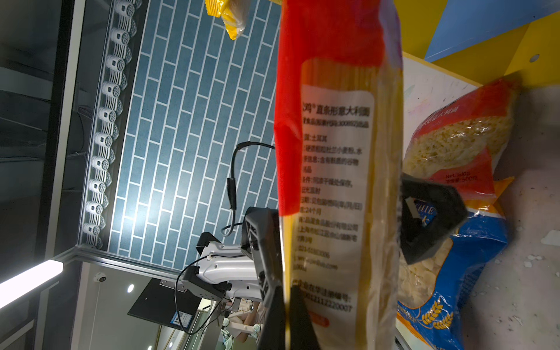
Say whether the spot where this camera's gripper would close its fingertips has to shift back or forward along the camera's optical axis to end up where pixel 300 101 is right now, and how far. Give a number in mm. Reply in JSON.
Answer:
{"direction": "back", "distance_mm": 19}

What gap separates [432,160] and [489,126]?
0.080m

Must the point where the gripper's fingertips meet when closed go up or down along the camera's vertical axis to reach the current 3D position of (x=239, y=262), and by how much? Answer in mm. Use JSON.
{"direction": "down", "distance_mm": 73}

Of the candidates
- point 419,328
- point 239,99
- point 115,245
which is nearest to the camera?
point 419,328

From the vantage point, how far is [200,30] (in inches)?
25.27

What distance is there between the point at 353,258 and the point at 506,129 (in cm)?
35.0

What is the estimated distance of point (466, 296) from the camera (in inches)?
11.26

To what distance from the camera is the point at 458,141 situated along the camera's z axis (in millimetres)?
307

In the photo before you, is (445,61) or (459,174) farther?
(445,61)

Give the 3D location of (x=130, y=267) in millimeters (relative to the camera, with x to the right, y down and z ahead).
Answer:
(-569, 300, 730)

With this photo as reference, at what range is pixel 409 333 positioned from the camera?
0.349 m

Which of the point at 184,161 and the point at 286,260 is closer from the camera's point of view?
the point at 286,260

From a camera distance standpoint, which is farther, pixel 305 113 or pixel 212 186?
pixel 212 186

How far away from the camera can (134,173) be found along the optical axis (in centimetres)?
69.5

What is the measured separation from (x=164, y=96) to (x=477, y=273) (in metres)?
0.871

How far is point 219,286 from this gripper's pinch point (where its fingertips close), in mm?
352

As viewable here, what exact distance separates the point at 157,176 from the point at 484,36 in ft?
2.743

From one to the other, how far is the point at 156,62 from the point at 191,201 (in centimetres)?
45.0

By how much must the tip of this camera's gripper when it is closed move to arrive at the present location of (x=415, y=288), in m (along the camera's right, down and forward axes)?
(0.207, 0.106, 0.215)

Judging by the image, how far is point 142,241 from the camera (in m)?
0.739

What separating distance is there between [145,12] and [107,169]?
0.500m

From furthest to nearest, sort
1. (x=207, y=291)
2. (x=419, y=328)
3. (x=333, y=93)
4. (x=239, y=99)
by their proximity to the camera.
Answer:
(x=239, y=99) → (x=207, y=291) → (x=419, y=328) → (x=333, y=93)

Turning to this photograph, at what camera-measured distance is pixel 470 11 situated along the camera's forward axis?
0.239 metres

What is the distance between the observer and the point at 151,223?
2.393 ft

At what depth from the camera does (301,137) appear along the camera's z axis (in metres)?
0.076

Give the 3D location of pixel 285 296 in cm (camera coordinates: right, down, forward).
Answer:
(0.0, 4.5, 8.3)

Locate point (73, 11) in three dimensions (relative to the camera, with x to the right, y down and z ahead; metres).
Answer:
(-1.518, -1.145, 1.427)
